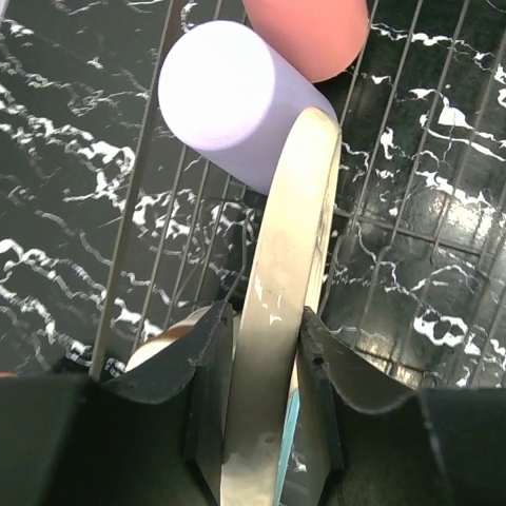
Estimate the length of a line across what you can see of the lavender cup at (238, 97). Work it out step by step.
Real span ≈ 6.0 cm
Edge pixels: (193, 148), (279, 54)
Span in pixels = sqrt((279 - 193)^2 + (148 - 54)^2) = 127 px
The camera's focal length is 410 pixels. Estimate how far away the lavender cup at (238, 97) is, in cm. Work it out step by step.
Distance = focal length * real span / span in pixels = 410 * 6.0 / 127 = 19.4 cm
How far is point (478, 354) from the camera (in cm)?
30.7
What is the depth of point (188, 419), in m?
0.063
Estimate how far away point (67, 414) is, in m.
0.032
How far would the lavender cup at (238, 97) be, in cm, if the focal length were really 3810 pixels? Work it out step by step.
Distance = focal length * real span / span in pixels = 3810 * 6.0 / 127 = 180.0 cm
